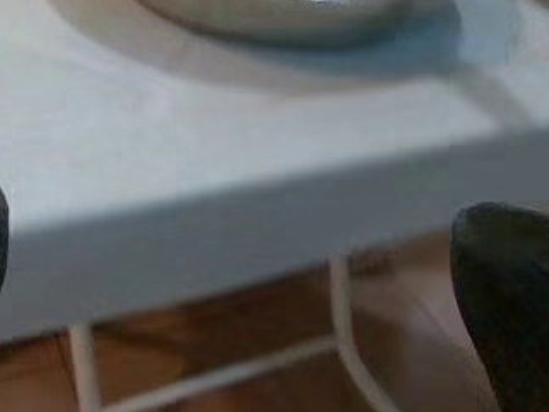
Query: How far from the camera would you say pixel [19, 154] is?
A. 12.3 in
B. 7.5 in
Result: B
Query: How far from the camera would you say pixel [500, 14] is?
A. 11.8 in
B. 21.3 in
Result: A
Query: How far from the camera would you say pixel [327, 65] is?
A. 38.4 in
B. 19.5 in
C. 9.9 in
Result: C
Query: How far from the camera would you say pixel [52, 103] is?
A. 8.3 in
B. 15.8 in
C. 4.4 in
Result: A
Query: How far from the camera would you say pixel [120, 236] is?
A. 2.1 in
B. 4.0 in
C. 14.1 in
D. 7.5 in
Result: D
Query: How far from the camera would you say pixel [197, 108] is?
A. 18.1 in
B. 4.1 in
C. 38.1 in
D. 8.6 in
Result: D
